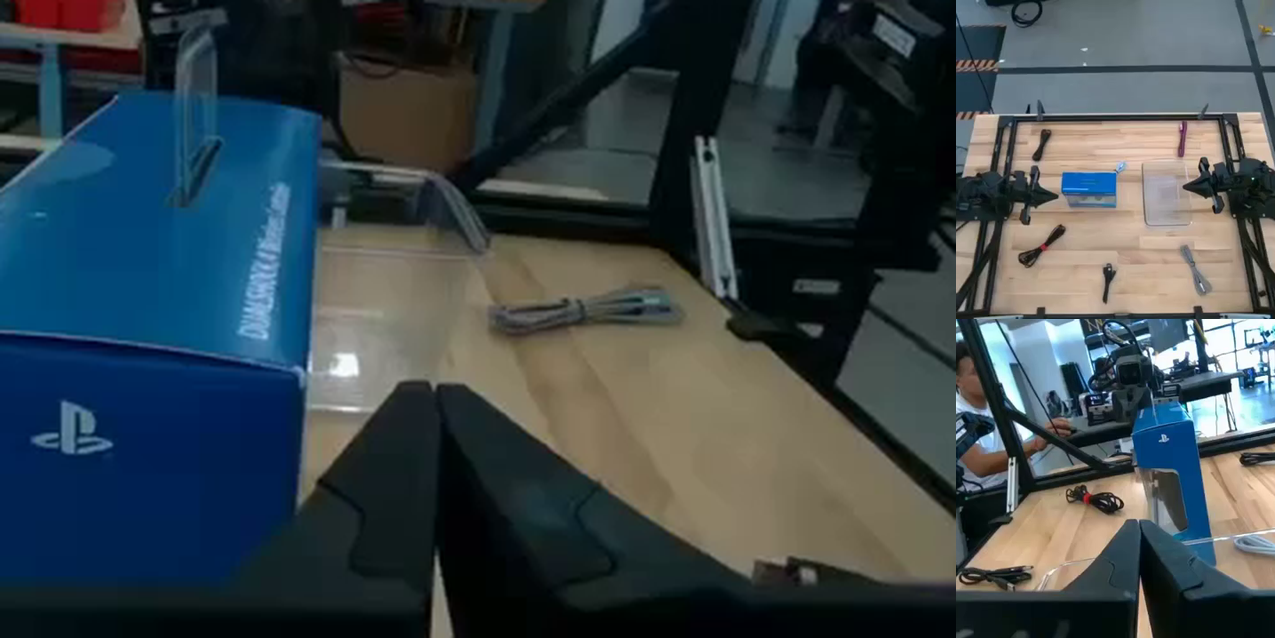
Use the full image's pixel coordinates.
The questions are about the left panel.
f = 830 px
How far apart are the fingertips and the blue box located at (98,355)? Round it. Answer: 5 cm
